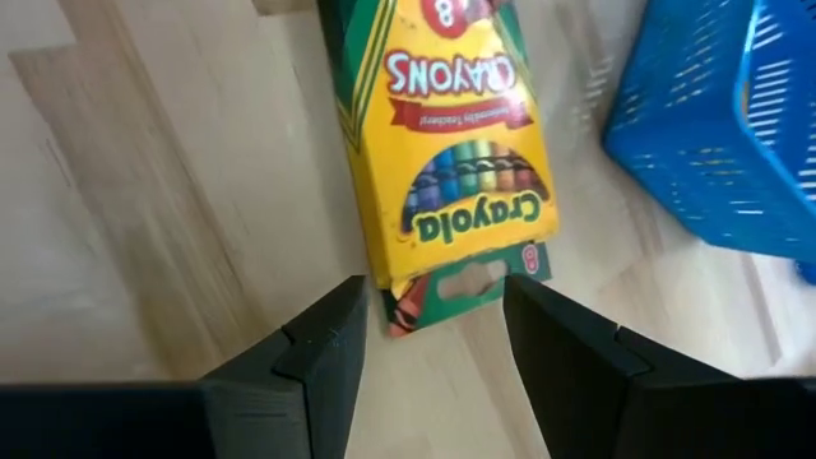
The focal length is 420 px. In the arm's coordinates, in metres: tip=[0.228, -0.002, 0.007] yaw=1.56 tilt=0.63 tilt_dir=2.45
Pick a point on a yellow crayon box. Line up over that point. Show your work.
Yellow crayon box: at (449, 152)
Spot straight below the gripper: (412, 293)
Offset right in the image ≈ 0.009 m
Offset up in the image ≈ 0.043 m
Image right, in the arm's axes = (cos(yaw), sin(yaw)) = (cos(1.56), sin(1.56)) = (0.011, 1.000)
Image up, in the arm's axes = (-sin(yaw), cos(yaw)) = (-1.000, 0.011)
Move = offset right × image right + offset up × image up = 0.009 × (0.011, 1.000) + 0.043 × (-1.000, 0.011) = (-0.043, 0.009) m
Target = tip + move = (0.228, -0.002) + (-0.043, 0.009) = (0.185, 0.007) m
Distance to move = √((-0.043)² + 0.009²) = 0.044 m
Lined up to begin with (within 0.02 m)? 0.044 ≥ 0.02, so no
